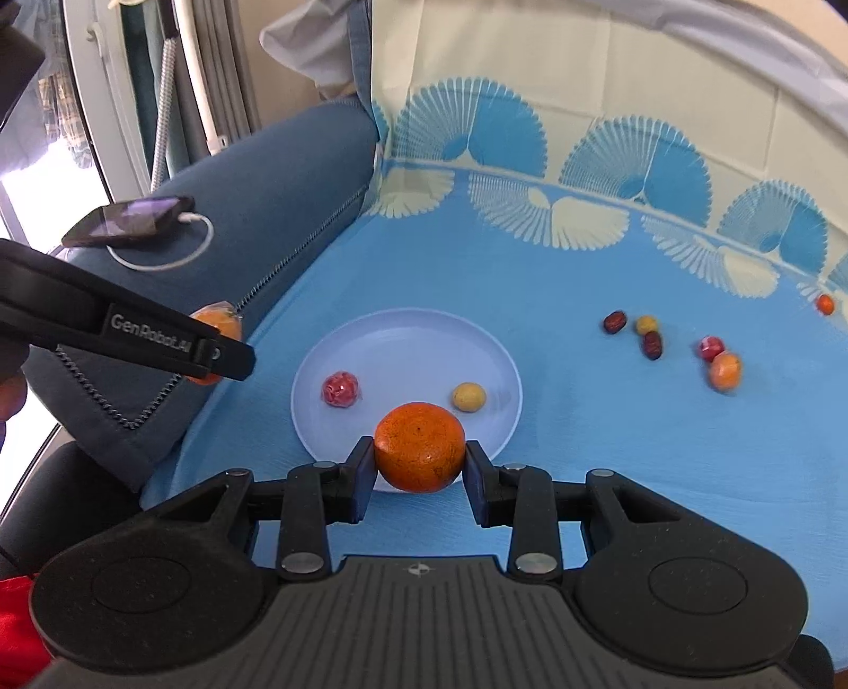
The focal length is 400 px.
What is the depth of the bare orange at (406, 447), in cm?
13.5
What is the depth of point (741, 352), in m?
0.37
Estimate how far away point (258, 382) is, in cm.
36.6
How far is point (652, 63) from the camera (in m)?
0.42
